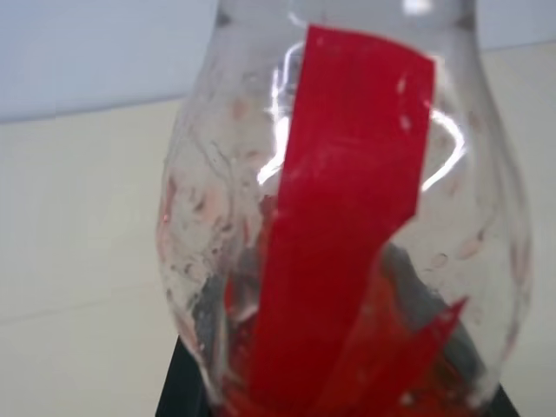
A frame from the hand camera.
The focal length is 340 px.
What distance separates point column 304, row 378 from the camera?
approximately 5.1 centimetres
Is point column 94, row 316 less than 9 centimetres away from where the picture was taken? True or false?
false
Give the depth of point column 274, row 349 relative to the camera.
approximately 7.3 centimetres
how far point column 274, row 349 from point column 170, row 387
approximately 2.3 centimetres
